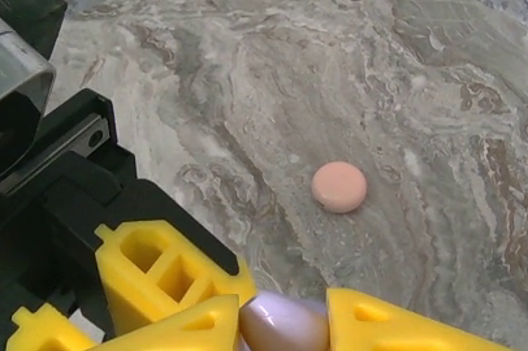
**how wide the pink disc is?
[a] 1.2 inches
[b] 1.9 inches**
b

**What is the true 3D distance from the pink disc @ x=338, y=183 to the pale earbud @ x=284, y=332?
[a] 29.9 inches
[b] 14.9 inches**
b

